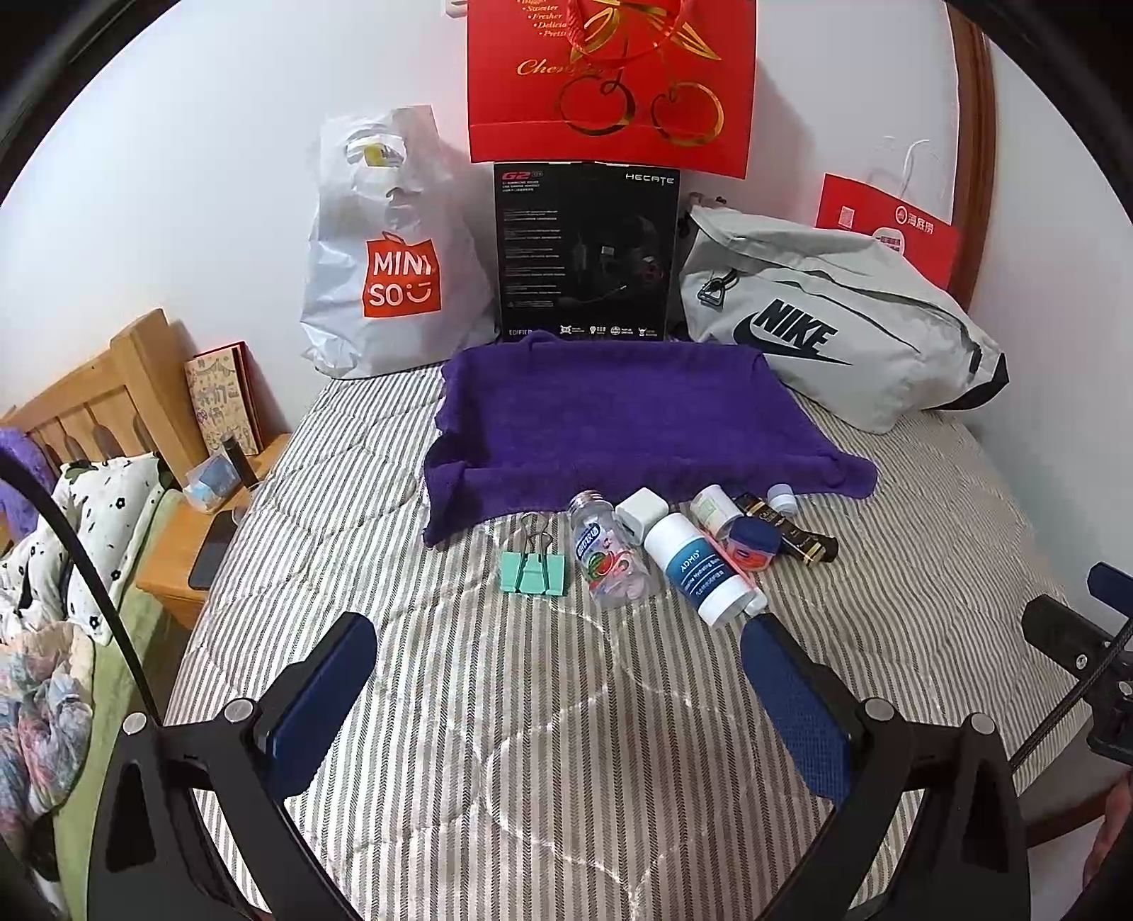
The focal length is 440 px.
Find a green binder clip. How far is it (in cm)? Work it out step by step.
Pixel: (532, 570)
Edges: (500, 561), (564, 561)
Size in the image = 564 - 500 = 64 px
True size ≈ 4.3 cm
Depth = focal length · true size / size in the image = 440 · 4.3 / 64 = 29.6 cm
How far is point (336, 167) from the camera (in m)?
0.301
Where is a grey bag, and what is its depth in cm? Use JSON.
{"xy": [851, 327], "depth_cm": 36.5}
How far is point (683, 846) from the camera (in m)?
0.161
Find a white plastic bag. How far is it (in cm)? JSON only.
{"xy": [399, 292], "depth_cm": 39.8}
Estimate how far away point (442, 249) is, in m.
0.378
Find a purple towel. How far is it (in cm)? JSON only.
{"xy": [540, 420], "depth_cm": 40.7}
